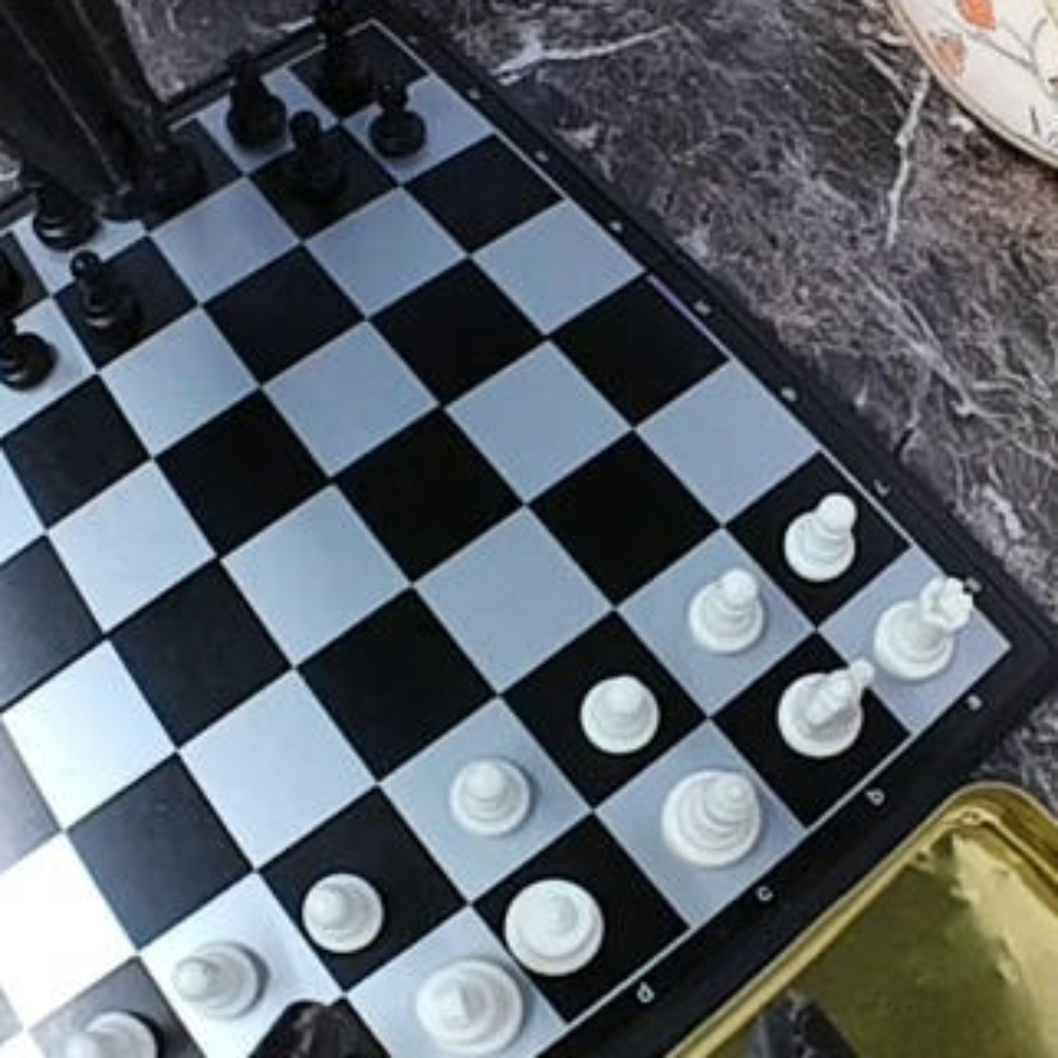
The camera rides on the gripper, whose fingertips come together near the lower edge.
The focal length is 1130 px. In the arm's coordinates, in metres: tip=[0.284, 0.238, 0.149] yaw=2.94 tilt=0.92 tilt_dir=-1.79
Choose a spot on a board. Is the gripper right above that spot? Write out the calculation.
Board: pixel (149, 668)
Where the gripper would land: (539, 1034)
Offset right in the image ≈ -0.086 m
Offset up in the image ≈ 0.074 m
Image right, in the arm's axes = (cos(yaw), sin(yaw)) = (cos(2.94), sin(2.94)) = (-0.980, 0.200)
Image up, in the arm's axes = (-sin(yaw), cos(yaw)) = (-0.200, -0.980)
Move = offset right * image right + offset up * image up = -0.086 * (-0.980, 0.200) + 0.074 * (-0.200, -0.980) = (0.069, -0.090) m
Target = tip + move = (0.284, 0.238) + (0.069, -0.090) = (0.353, 0.148) m
Length of the move = sqrt(0.069^2 + (-0.090)^2) = 0.113 m
Lined up (within 0.02 m)? 0.113 >= 0.02, so no
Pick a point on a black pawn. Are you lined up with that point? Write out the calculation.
Black pawn: pixel (395, 133)
Where the gripper would land: (539, 1034)
Offset right in the image ≈ -0.039 m
Offset up in the image ≈ 0.224 m
Image right, in the arm's axes = (cos(yaw), sin(yaw)) = (cos(2.94), sin(2.94)) = (-0.980, 0.200)
Image up, in the arm's axes = (-sin(yaw), cos(yaw)) = (-0.200, -0.980)
Move = offset right * image right + offset up * image up = -0.039 * (-0.980, 0.200) + 0.224 * (-0.200, -0.980) = (-0.007, -0.227) m
Target = tip + move = (0.284, 0.238) + (-0.007, -0.227) = (0.277, 0.011) m
Length of the move = sqrt((-0.007)^2 + (-0.227)^2) = 0.227 m
Lined up (within 0.02 m)? 0.227 >= 0.02, so no
